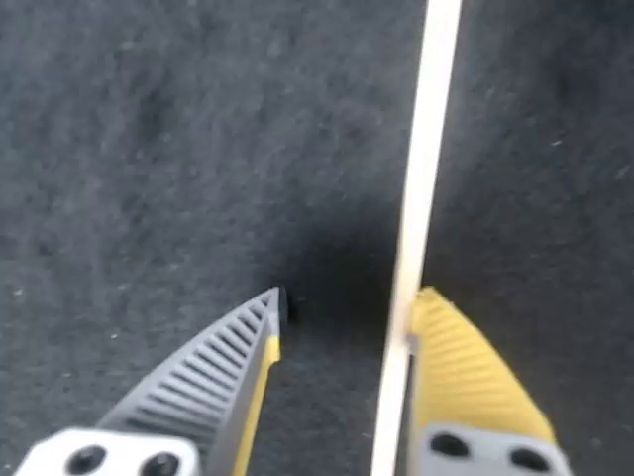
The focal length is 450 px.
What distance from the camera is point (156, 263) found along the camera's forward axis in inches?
6.13

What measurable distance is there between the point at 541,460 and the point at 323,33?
117 mm

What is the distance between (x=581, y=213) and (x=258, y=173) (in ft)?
0.340

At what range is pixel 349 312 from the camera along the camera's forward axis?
0.158m

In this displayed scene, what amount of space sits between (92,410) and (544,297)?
171mm

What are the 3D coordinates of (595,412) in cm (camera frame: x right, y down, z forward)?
(10.2, 6.4, 16.4)

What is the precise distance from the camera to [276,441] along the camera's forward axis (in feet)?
0.574

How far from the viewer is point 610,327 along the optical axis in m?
0.154

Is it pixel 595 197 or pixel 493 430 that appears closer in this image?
pixel 493 430

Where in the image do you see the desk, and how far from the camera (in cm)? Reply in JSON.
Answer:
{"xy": [149, 149], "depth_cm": 14.4}

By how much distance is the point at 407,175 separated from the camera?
0.465 ft

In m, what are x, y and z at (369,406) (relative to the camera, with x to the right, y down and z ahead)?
(0.020, 0.064, 0.169)

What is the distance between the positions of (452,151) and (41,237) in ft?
0.458

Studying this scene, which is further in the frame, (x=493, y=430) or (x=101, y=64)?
(x=101, y=64)

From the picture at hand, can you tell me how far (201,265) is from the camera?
0.509 feet

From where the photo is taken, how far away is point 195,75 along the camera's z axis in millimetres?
137

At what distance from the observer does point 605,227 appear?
14.4 centimetres
